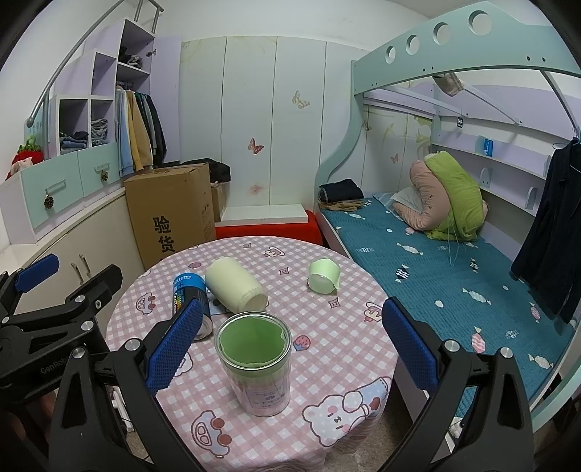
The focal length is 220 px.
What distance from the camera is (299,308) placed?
0.394 metres

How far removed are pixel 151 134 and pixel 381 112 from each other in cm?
180.9

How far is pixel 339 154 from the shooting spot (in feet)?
5.617

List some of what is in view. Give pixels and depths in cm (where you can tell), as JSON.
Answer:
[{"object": "cream cup", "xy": [236, 285], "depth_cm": 34.9}, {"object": "can", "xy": [191, 291], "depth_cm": 33.5}, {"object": "small green cup", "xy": [324, 275], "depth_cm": 40.8}, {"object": "upright clear jar", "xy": [256, 363]}, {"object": "round table", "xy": [327, 349], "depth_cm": 31.1}, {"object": "bed", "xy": [454, 291], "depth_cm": 79.6}]

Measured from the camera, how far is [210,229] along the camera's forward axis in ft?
4.344

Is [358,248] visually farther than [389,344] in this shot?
Yes

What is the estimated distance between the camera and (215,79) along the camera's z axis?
1342mm

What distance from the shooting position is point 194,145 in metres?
1.557

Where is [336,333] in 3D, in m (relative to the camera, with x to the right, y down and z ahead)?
(0.076, 0.159, 0.339)

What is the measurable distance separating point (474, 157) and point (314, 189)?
1377 millimetres

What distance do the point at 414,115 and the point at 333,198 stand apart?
1.161 m

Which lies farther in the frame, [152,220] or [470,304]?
[152,220]

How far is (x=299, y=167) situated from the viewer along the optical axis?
175.4 centimetres

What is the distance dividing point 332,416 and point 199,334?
0.228 m

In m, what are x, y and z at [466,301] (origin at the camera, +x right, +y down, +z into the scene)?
(0.764, 0.286, 0.724)

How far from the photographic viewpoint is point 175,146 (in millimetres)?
1477

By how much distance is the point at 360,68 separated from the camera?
124.6cm

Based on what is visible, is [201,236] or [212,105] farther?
[212,105]
